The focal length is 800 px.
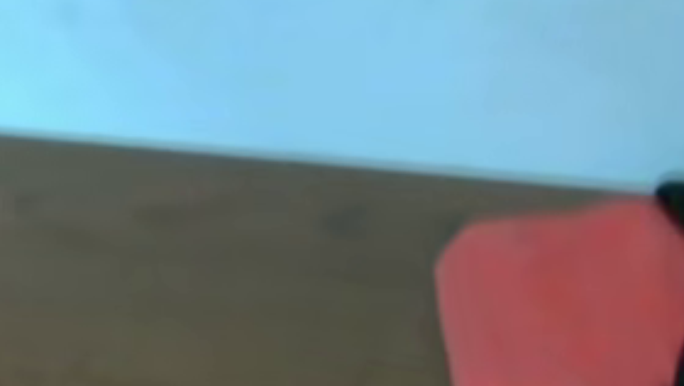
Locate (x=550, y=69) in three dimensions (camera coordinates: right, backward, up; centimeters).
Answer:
(15.9, -61.8, 9.5)

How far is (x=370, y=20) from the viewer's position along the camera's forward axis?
59.4 centimetres

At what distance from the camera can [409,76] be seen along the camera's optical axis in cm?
61.8

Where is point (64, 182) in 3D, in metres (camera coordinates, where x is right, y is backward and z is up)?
(-0.216, -0.602, 0.009)

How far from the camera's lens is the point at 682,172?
66.8 centimetres

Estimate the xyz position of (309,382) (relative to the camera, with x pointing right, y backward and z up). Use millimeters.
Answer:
(-19, -452, -107)

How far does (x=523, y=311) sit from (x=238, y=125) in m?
0.27

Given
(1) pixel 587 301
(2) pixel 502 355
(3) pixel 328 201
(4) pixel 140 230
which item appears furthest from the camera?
(3) pixel 328 201

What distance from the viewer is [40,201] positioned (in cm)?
57.6

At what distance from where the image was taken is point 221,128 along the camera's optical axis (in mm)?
641

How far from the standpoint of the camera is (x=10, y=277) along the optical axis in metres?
0.50

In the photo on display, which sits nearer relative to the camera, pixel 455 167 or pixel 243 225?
pixel 243 225

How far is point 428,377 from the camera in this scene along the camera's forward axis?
0.47 meters

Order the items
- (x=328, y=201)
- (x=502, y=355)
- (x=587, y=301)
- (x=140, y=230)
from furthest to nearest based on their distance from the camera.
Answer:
(x=328, y=201) → (x=140, y=230) → (x=587, y=301) → (x=502, y=355)

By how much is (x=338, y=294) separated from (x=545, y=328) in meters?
0.13

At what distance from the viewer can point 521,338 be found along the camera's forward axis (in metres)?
0.48

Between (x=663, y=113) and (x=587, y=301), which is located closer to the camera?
(x=587, y=301)

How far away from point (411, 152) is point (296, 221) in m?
0.12

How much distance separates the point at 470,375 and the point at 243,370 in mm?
130

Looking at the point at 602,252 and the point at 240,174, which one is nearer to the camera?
the point at 602,252

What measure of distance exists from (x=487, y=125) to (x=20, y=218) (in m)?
0.36

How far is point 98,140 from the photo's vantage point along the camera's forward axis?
65.3 centimetres

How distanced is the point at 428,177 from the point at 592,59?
15.5 cm
